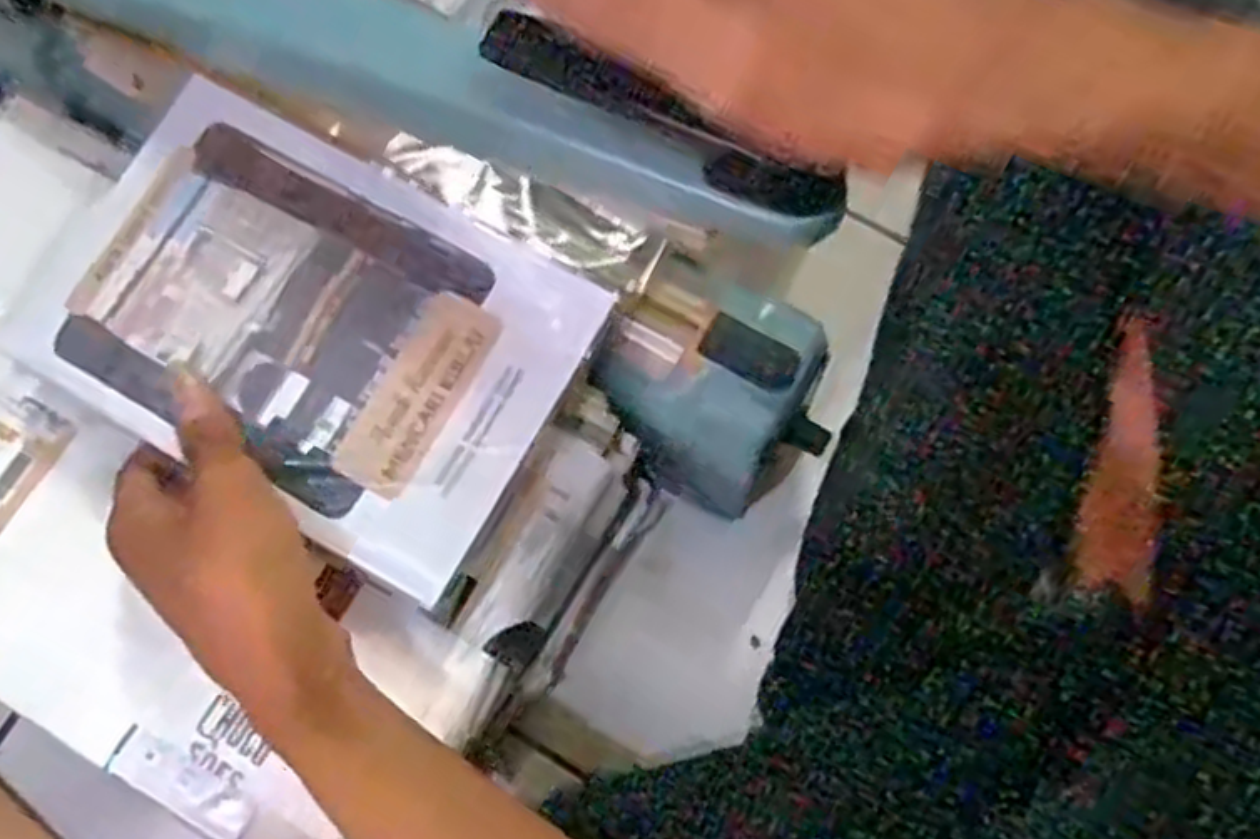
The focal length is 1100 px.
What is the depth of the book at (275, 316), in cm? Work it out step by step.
Edge pixels: (90, 215), (529, 458)
Actual size ~ 19.5 cm
Size in pixels = sqrt((529 - 90)**2 + (458 - 215)**2) = 502 px
Depth = focal length * actual size / size in pixels = 1100 * 19.5 / 502 = 42.7 cm
